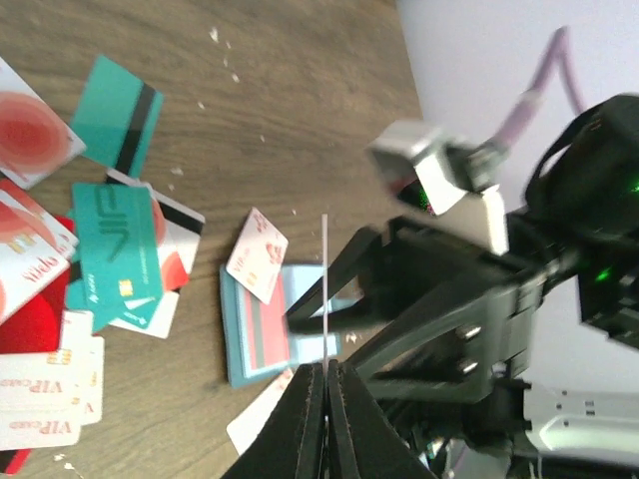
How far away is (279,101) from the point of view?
1.477 ft

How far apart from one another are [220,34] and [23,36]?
184 millimetres

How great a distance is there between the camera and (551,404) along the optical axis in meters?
0.438

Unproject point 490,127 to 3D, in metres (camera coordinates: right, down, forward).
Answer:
(0.326, -0.226, 0.758)

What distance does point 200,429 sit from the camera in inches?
12.03

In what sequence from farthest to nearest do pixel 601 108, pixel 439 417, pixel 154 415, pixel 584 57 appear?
pixel 584 57
pixel 439 417
pixel 154 415
pixel 601 108

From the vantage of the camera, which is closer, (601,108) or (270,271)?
(601,108)

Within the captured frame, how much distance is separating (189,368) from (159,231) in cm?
11.1

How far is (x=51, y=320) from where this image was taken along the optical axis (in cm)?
23.8

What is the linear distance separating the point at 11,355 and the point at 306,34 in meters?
0.478

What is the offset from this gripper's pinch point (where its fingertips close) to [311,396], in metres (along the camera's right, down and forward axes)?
(-0.003, -0.005, -0.021)

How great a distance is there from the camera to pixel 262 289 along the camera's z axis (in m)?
0.360

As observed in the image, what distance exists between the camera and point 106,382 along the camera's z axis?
26.1cm

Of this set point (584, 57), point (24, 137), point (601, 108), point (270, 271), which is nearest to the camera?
point (601, 108)

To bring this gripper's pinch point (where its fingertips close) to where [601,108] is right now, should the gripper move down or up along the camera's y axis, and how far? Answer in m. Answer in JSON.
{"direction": "up", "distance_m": 0.102}

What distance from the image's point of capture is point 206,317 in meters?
0.328

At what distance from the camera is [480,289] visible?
6.67 inches

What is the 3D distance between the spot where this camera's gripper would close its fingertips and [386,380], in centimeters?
9.3

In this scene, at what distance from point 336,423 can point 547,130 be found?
0.787 meters

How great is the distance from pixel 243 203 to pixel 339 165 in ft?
0.602

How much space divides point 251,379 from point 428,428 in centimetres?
32.4

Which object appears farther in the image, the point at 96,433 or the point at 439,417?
the point at 439,417

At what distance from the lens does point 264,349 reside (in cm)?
35.4

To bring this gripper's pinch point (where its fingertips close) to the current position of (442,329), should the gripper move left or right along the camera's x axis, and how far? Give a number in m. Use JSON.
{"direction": "right", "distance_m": 0.051}

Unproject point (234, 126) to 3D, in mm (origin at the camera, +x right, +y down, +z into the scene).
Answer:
(-90, -117, 391)

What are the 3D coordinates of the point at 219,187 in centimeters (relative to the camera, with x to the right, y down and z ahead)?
(-9.7, -5.2, 36.3)

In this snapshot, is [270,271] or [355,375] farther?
[270,271]
